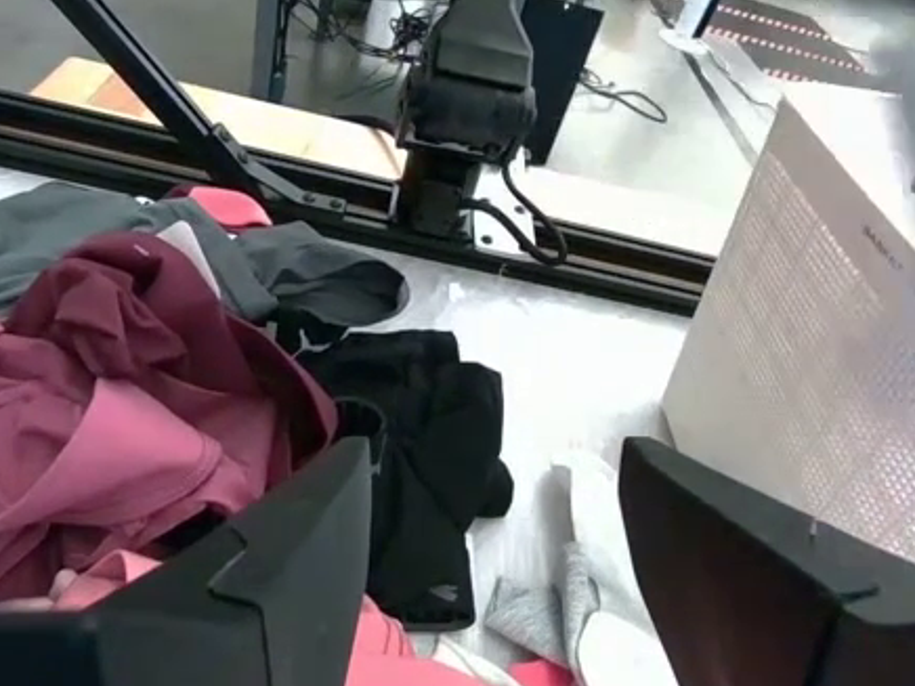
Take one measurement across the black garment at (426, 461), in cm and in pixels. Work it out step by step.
Physical size ≈ 16.3 cm
Edge pixels: (389, 334), (473, 618)
Size in the image = √((473 − 389)² + (618 − 334)²) = 296 px
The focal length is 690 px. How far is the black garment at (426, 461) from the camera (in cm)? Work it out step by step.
Depth = focal length × physical size ÷ size in the image = 690 × 16.3 ÷ 296 = 38.0 cm
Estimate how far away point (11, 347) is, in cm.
25.7
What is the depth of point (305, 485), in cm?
8.6
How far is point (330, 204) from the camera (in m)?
0.518
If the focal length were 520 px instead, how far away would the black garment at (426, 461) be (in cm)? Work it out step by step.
Depth = focal length × physical size ÷ size in the image = 520 × 16.3 ÷ 296 = 28.6 cm
